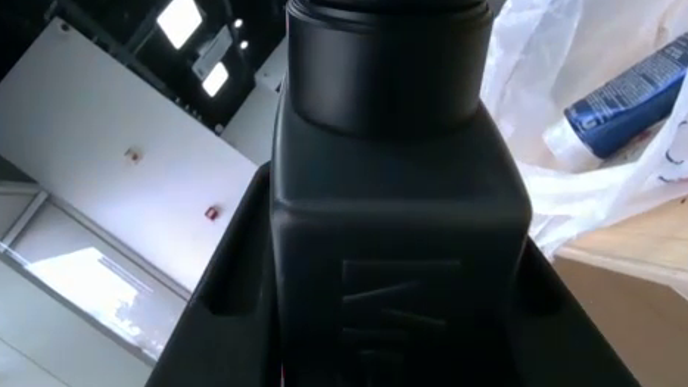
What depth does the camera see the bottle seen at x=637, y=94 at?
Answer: 41.5 centimeters
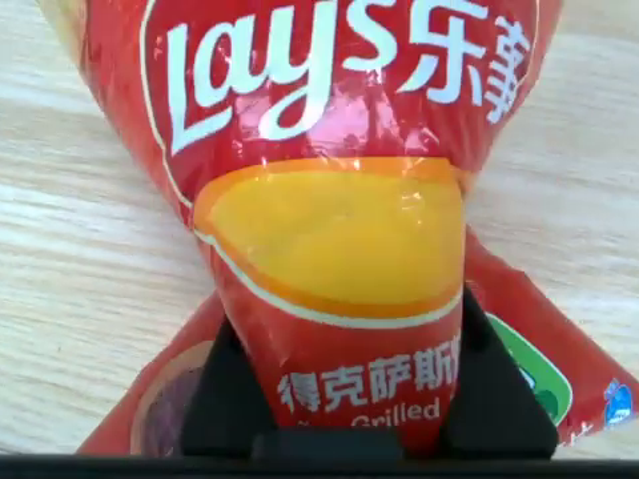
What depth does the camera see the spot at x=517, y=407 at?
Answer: 7.1 centimeters
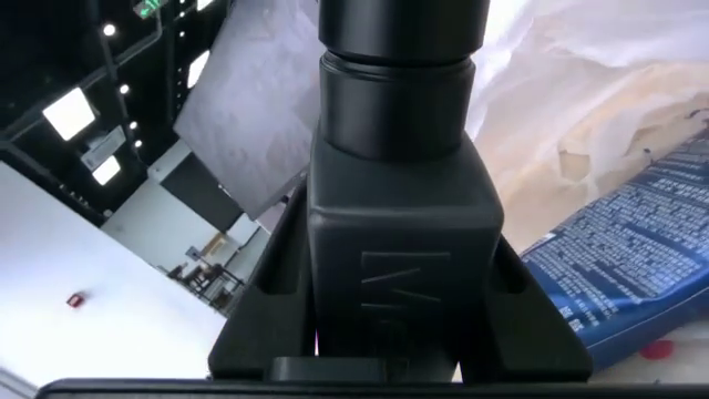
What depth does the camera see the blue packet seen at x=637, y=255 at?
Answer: 15.4 centimeters
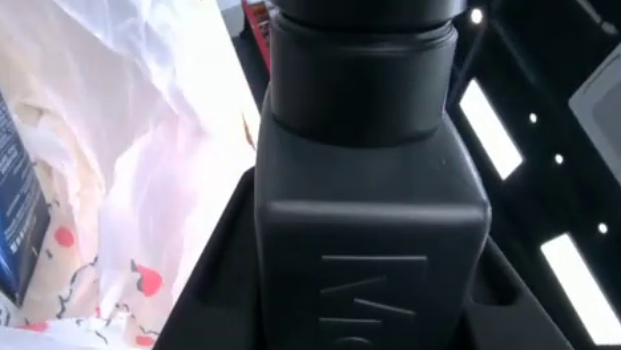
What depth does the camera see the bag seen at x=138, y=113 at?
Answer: 35.8 centimeters
